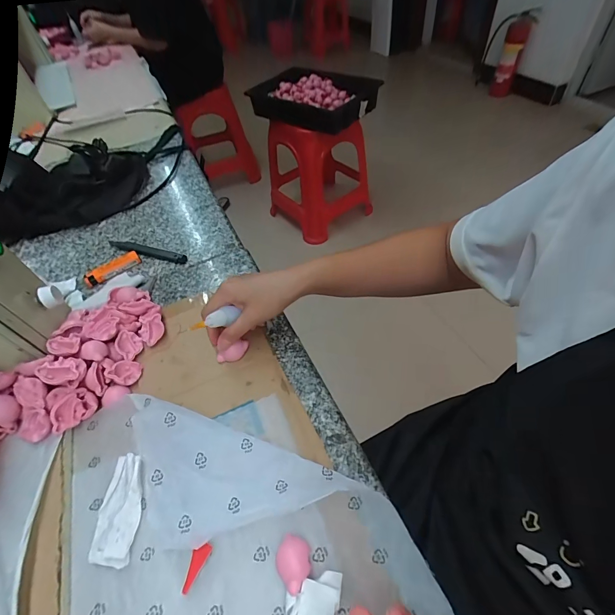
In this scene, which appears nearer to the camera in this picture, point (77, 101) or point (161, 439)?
point (161, 439)

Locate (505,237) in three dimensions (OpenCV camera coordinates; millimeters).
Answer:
(177, -62, 302)

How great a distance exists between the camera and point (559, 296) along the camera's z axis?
24.7 cm

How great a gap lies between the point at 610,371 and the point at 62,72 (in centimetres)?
166.8

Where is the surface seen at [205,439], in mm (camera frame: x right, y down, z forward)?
(-87, 112, 289)

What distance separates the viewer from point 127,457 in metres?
0.32

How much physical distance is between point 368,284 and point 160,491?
0.944ft

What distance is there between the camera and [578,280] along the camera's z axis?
0.759 ft

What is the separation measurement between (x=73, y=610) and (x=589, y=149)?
0.50 meters

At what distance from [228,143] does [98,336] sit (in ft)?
7.54

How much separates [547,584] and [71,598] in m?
0.36

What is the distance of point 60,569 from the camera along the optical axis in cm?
26.4

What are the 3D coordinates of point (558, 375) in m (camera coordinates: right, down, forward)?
(0.179, 0.048, 0.241)

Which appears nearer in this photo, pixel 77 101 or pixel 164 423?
pixel 164 423

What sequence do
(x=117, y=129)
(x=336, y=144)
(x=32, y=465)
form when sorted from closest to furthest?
(x=32, y=465)
(x=117, y=129)
(x=336, y=144)

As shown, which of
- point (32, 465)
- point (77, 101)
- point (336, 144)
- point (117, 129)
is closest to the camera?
point (32, 465)

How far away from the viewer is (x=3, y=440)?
32.9cm

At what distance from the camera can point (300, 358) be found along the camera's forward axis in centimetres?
38.2

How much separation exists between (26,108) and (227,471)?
113.5 cm

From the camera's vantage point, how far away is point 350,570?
10.02 inches

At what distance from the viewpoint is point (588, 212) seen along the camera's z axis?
225mm

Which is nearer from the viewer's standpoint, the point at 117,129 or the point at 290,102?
the point at 117,129

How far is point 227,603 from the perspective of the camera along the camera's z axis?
247 mm
